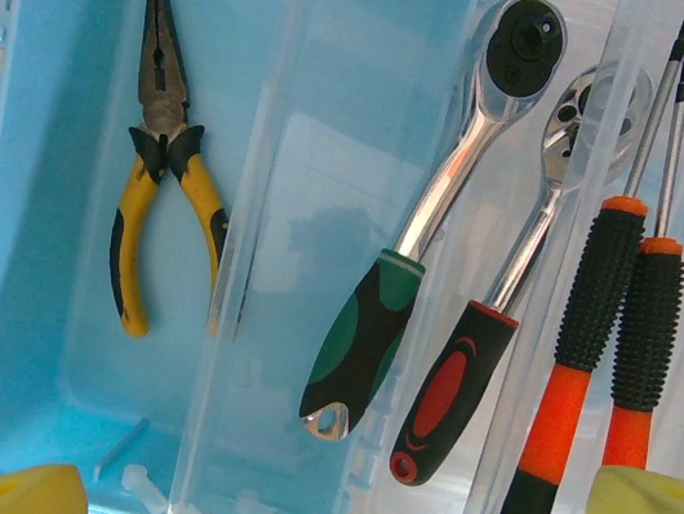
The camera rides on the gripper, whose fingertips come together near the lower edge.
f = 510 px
Operator: Estimate depth: the green-handled chrome ratchet wrench near (367, 323). Round it.
Robot: 0.16m
Operator: If you want to line up with the yellow-handled steel pliers near (165, 145), is it a left or a right move?
Robot: left
Operator: For the hand to aim right at the yellow-handled steel pliers near (165, 145), up or down according to its camera?
Robot: up
Operator: Depth reading at the yellow-handled steel pliers near (165, 145)? Round it.
Robot: 0.23m
Operator: quick check: the translucent light-blue plastic case near (23, 388) left or right of the tool tip
Robot: left
Operator: How far apart sideways are the gripper tips and the green-handled chrome ratchet wrench near (367, 323), and in what direction? Round it.
Robot: 0.01m right
